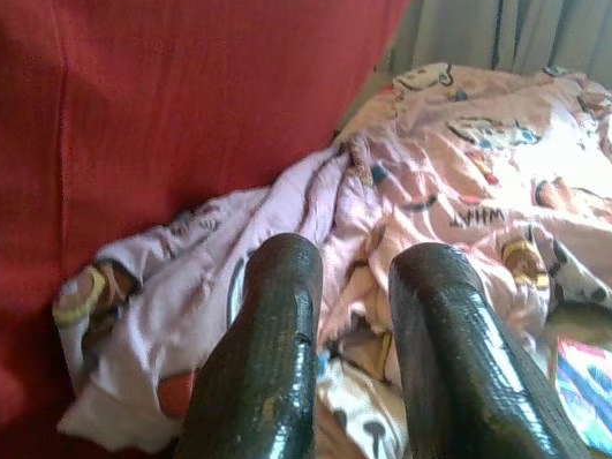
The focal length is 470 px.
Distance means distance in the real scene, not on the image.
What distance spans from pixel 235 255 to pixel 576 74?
118.3 centimetres

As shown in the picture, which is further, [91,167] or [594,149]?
[594,149]

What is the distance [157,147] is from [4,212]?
15.5 cm

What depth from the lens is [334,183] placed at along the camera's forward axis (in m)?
0.750

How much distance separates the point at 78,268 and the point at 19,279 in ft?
0.243

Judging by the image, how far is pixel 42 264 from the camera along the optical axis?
1.314 ft

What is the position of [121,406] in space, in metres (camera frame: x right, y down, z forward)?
(-0.171, 0.164, 0.434)

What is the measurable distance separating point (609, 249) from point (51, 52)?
2.036 feet

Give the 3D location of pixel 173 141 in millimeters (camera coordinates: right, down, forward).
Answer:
(-131, -86, 470)

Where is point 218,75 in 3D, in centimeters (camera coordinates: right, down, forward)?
(-8.5, -14.9, 46.3)

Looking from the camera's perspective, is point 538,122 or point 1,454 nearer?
point 1,454

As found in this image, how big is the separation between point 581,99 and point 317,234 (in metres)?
0.889

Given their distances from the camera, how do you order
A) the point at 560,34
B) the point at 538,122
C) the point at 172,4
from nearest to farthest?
the point at 172,4 < the point at 538,122 < the point at 560,34

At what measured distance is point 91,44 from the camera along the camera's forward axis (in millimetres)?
315

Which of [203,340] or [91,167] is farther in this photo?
[203,340]

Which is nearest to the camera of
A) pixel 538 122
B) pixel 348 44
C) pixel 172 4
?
pixel 172 4

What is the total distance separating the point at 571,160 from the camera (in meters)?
0.922

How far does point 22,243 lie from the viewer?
1.198ft

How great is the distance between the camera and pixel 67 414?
1.406ft

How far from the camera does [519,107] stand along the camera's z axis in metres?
1.115

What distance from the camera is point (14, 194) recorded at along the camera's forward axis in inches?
12.99

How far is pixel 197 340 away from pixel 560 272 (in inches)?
17.10

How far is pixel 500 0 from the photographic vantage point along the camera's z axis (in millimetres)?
1385
